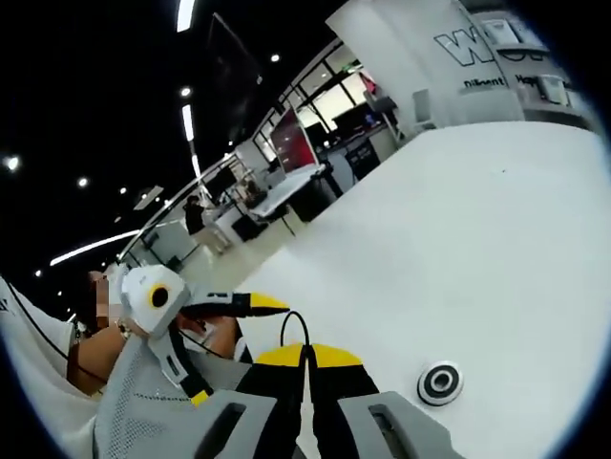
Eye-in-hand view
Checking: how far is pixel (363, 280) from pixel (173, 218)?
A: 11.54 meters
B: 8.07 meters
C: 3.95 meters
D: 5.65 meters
D
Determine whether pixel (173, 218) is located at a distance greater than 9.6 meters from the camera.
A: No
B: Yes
A
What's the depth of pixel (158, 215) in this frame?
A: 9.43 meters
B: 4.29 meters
B
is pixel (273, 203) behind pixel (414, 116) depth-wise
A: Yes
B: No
B
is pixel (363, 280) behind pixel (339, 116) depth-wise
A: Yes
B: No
B
